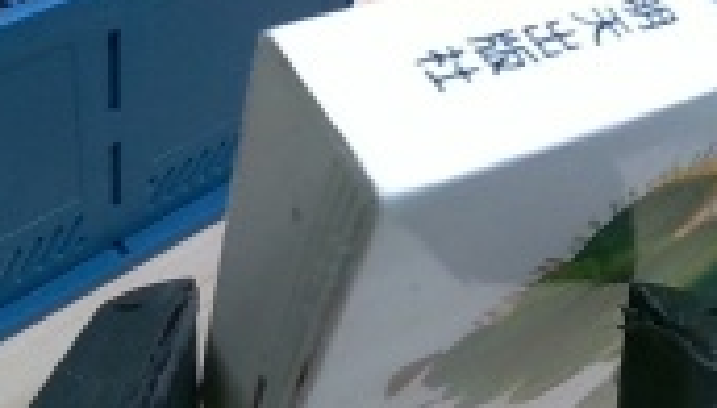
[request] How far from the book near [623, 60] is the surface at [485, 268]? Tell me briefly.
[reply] They're about 2.2 cm apart.
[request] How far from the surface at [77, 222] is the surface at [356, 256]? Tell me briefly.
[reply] They're about 19.0 cm apart.
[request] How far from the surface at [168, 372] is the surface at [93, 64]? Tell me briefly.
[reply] They're about 13.9 cm apart.
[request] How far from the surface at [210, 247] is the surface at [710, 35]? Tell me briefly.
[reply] They're about 20.8 cm apart.
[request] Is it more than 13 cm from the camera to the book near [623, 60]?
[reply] No.
